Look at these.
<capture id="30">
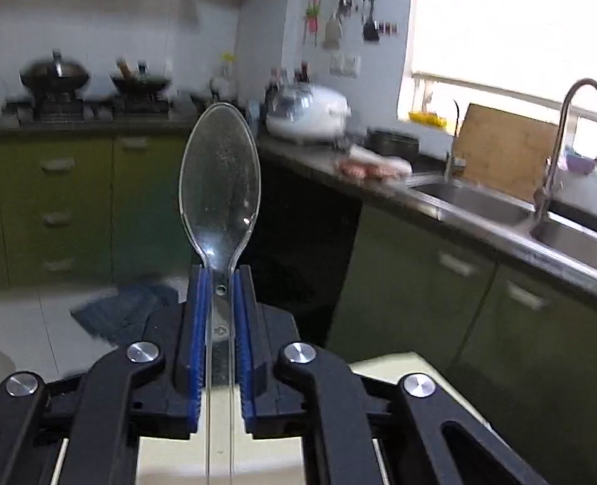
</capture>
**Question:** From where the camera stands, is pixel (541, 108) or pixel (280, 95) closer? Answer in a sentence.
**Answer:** Pixel (541, 108) and pixel (280, 95) differ in depth, and the closer of them is pixel (541, 108).

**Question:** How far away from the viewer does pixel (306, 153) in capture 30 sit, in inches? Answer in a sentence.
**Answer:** The camera sees pixel (306, 153) in capture 30 at a depth of 49.4 inches.

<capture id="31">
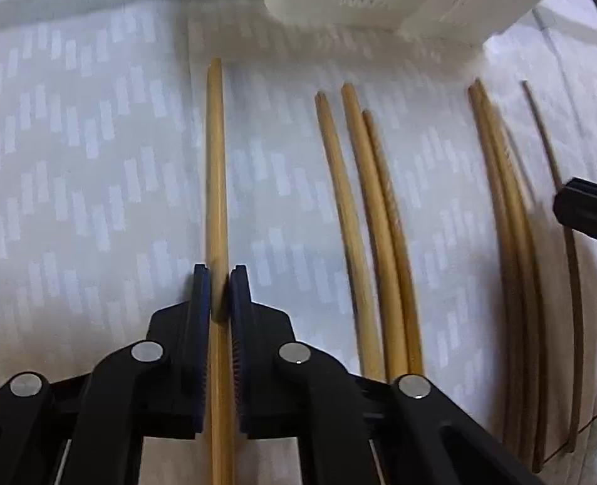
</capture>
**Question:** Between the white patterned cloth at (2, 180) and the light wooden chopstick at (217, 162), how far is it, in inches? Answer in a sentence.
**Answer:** The direct distance between the light wooden chopstick at (217, 162) and the white patterned cloth at (2, 180) works out to 3.3 inches.

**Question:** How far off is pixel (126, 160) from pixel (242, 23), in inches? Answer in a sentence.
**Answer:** The actual distance between pixel (242, 23) and pixel (126, 160) is close to 3.1 inches.

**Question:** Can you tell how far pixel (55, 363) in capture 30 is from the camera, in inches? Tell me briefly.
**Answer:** The camera depth at pixel (55, 363) in capture 30 is 45.3 inches.

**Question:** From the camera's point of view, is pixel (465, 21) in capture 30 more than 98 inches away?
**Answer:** no

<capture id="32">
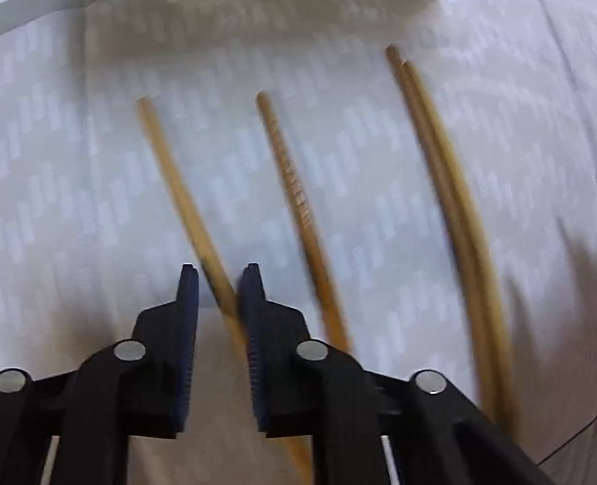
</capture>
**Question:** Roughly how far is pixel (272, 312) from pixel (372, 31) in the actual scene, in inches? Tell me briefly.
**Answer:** distance from pixel (272, 312) to pixel (372, 31) is roughly 4.7 inches

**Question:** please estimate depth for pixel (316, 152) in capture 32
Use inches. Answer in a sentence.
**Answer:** The z-distance from the camera to pixel (316, 152) in capture 32 is 5.4 inches.

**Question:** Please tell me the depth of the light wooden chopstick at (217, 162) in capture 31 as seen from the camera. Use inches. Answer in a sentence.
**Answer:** The light wooden chopstick at (217, 162) in capture 31 lies at roughly 5.3 inches from the camera.

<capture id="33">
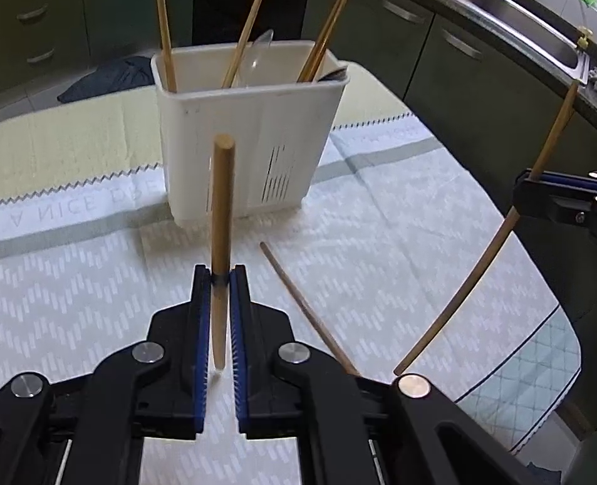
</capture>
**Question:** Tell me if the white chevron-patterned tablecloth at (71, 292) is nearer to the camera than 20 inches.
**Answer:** yes

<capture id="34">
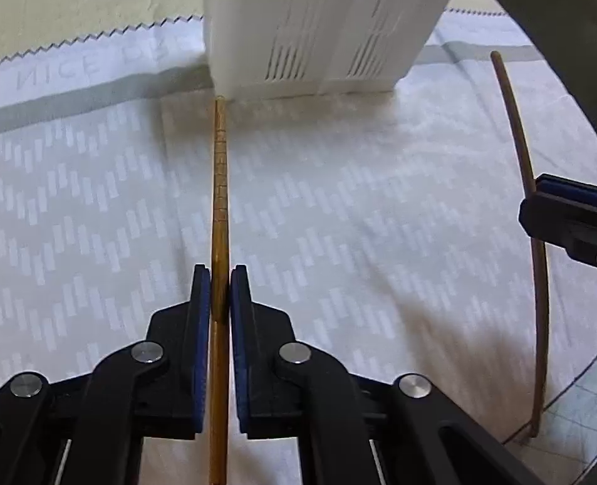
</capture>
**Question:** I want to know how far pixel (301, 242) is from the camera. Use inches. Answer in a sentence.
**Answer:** Seen from the camera, pixel (301, 242) lies at a depth of 8.0 inches.

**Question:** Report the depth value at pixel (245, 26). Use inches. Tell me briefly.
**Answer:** The distance between the lens and pixel (245, 26) is 6.5 inches.

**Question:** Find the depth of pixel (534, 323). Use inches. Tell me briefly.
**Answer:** The distance from the camera to pixel (534, 323) is 8.8 inches.

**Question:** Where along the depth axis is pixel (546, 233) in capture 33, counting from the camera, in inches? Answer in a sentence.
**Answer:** The estimated depth of pixel (546, 233) in capture 33 from the camera is 33.5 inches.

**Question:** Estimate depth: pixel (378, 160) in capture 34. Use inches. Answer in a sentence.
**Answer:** In camera coordinates, pixel (378, 160) in capture 34 has a depth of 9.2 inches.

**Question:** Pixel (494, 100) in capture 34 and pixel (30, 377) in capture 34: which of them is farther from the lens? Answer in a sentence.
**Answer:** In terms of distance to the camera, between pixel (494, 100) in capture 34 and pixel (30, 377) in capture 34 the larger belongs to pixel (494, 100) in capture 34.

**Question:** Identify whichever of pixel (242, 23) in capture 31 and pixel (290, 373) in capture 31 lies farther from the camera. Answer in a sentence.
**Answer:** As for pixel (242, 23) in capture 31 and pixel (290, 373) in capture 31, the farther away is pixel (242, 23) in capture 31.

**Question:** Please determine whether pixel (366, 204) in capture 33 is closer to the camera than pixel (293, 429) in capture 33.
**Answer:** no

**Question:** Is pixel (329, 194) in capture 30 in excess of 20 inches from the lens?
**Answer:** yes

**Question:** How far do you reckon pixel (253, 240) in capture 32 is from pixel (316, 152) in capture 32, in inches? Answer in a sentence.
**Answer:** From pixel (253, 240) in capture 32 to pixel (316, 152) in capture 32 it is 1.5 inches.

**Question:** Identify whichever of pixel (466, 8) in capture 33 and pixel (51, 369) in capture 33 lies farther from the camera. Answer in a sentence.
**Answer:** As for pixel (466, 8) in capture 33 and pixel (51, 369) in capture 33, the farther away is pixel (466, 8) in capture 33.

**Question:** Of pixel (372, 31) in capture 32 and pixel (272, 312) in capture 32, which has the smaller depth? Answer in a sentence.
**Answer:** Out of pixel (372, 31) in capture 32 and pixel (272, 312) in capture 32, closest to the camera is pixel (272, 312) in capture 32.

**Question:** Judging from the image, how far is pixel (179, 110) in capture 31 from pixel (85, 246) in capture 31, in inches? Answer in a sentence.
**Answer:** Between pixel (179, 110) in capture 31 and pixel (85, 246) in capture 31, the distance is 2.4 inches.

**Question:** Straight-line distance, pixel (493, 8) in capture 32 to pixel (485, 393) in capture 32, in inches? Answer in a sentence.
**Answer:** The actual distance between pixel (493, 8) in capture 32 and pixel (485, 393) in capture 32 is close to 7.2 inches.

